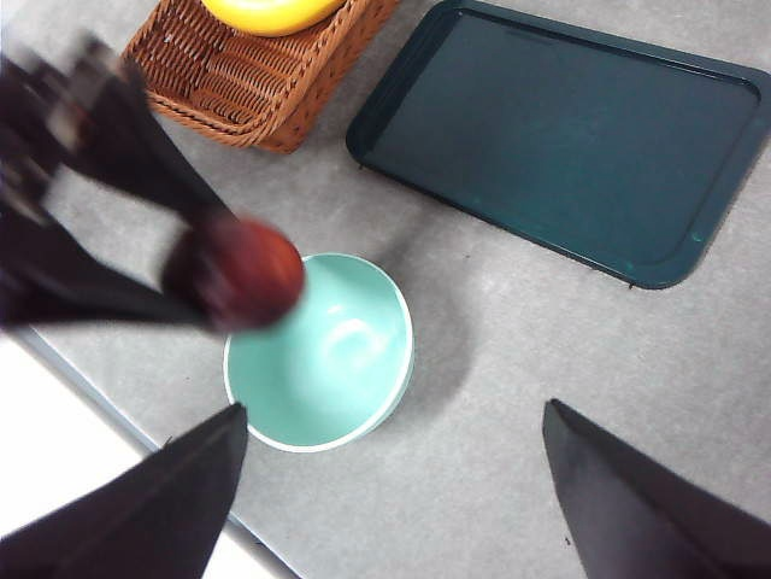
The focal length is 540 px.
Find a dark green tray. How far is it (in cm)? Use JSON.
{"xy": [566, 132], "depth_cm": 37.9}
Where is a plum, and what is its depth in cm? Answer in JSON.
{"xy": [247, 275], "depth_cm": 21.0}
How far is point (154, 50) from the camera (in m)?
0.474
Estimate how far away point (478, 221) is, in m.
0.378
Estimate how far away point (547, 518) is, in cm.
30.0
